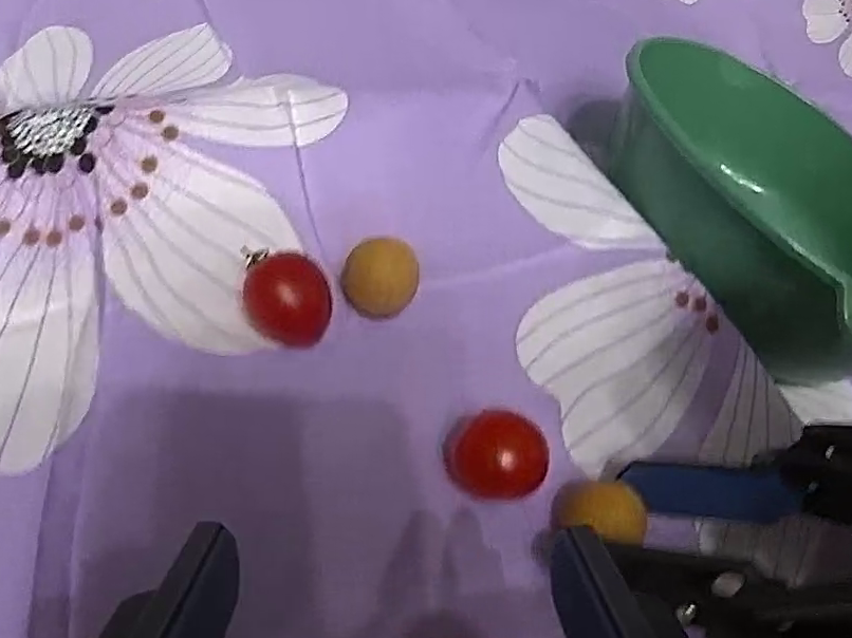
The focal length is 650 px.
- How wide does the hand have to open to take the round brownish-yellow fruit at (382, 270)?
- approx. 2.7 centimetres
- which is deeper the purple flowered cloth at (23, 13) or the round brownish-yellow fruit at (382, 270)
- the purple flowered cloth
- Please estimate how far the round brownish-yellow fruit at (382, 270) lies from the purple flowered cloth at (23, 13).
- approx. 27.5 centimetres
